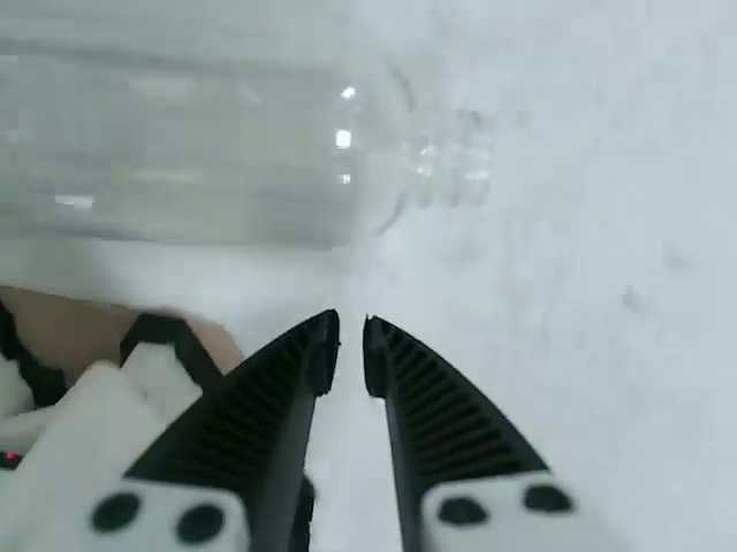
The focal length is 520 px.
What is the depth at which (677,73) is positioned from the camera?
12.8 cm

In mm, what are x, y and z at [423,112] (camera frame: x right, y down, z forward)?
(11, -42, 133)

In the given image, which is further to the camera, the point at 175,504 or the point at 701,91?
the point at 701,91

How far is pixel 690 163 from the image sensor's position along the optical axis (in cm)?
13.6

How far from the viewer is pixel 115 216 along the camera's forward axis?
0.148 metres

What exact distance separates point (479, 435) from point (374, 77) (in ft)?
0.292

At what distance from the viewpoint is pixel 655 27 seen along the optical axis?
12.4cm

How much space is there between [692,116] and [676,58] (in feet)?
0.050

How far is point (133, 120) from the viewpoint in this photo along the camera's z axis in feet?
0.451

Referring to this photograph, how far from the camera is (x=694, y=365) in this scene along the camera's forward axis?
0.524ft

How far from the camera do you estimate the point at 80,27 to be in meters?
0.129

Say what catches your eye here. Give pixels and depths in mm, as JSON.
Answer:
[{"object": "uncapped bottle", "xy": [207, 150], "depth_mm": 140}]

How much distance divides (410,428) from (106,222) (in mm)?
108

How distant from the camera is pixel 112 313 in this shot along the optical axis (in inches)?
6.25

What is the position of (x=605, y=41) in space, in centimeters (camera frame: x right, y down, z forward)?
(5.4, -5.7, 12.5)

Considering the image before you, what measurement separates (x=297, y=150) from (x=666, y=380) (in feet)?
0.430

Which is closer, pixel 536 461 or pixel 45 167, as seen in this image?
pixel 536 461
